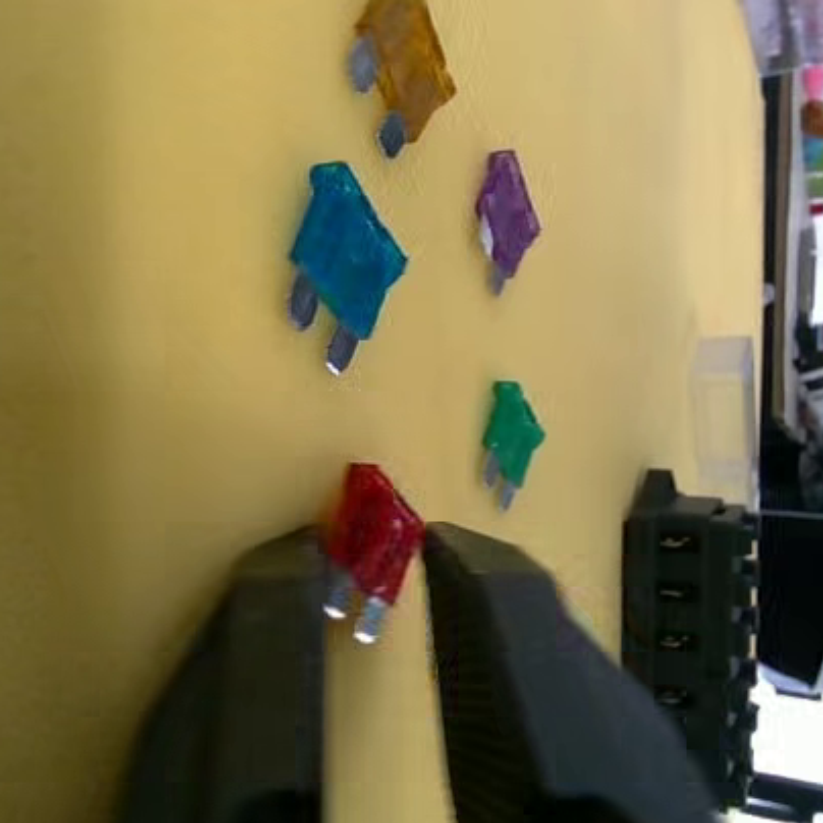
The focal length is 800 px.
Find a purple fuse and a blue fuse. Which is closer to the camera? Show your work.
Purple fuse: at (506, 212), depth ≈ 13.9 cm
Blue fuse: at (347, 255), depth ≈ 9.8 cm
Compare the depths: 9.8 < 13.9
Closer to the camera: blue fuse
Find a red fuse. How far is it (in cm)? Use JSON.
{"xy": [373, 538], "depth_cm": 10.1}
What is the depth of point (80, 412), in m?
0.066
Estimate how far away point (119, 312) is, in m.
0.069
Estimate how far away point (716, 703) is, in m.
0.228
